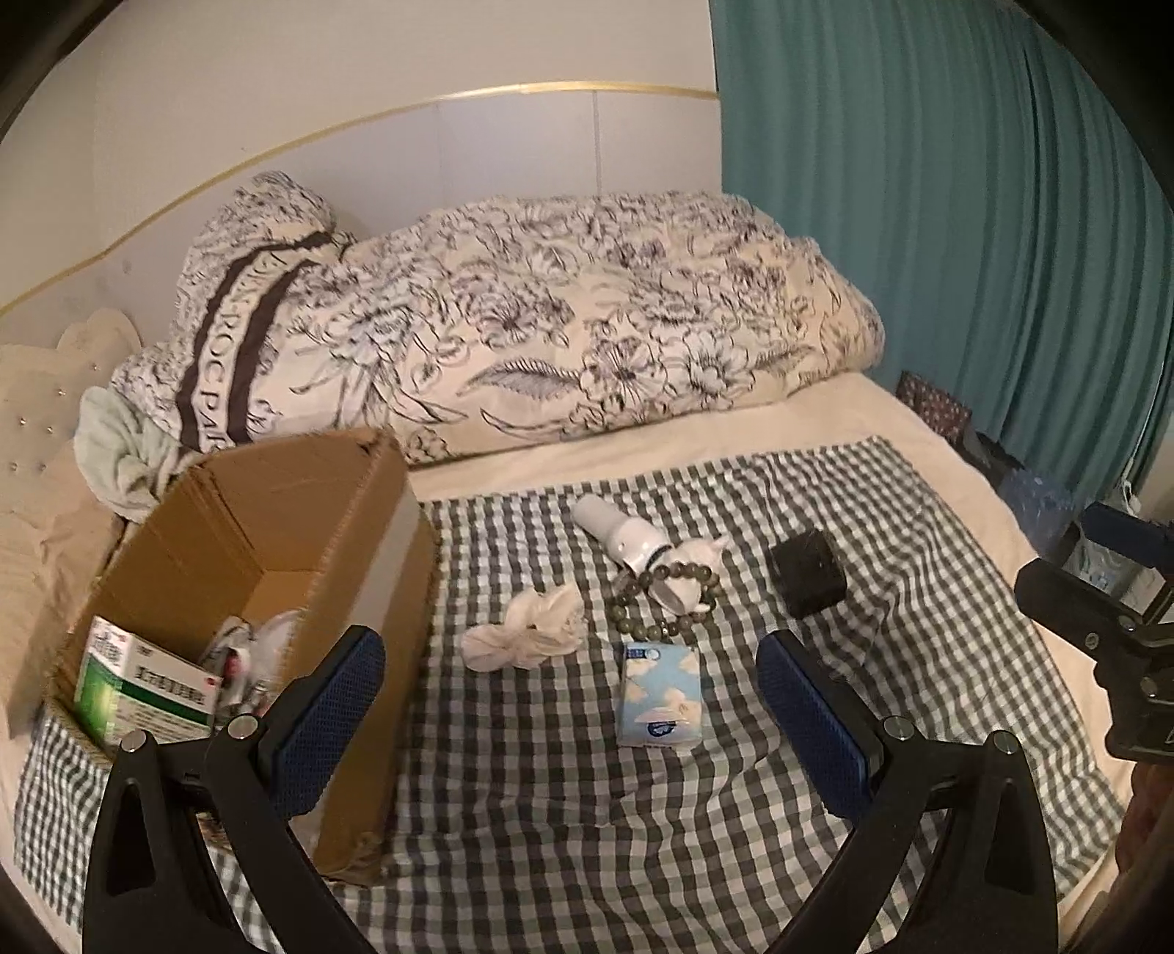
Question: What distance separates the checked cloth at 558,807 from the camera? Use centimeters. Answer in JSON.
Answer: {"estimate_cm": 22.5}

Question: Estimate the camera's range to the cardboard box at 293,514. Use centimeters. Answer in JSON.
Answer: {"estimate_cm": 34.6}

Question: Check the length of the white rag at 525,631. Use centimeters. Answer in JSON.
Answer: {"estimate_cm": 9.2}

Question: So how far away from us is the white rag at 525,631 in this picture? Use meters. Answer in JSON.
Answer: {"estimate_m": 0.302}

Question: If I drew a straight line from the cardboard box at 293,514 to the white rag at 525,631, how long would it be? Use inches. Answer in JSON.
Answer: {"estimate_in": 9.1}

